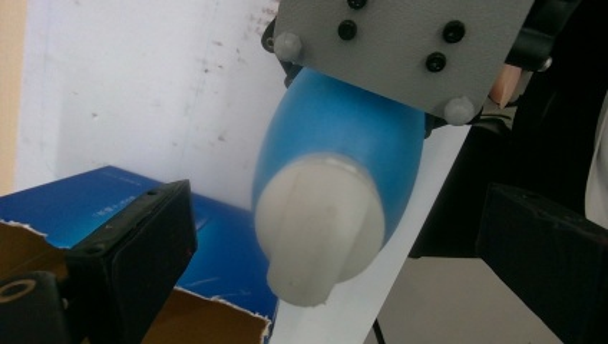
Keeping the cardboard box at (x=40, y=220) where it is, which way must the white cap at (x=320, y=215) be moved to reach it, right or left?
=> Left.
The white cap at (x=320, y=215) stays put; to reach it, must the cardboard box at (x=40, y=220) move farther from the camera or closer to it?
=> Closer.
From what you can see, is the white cap at (x=320, y=215) narrow enough to fit between fingers opened to 0.57 in?
=> No.
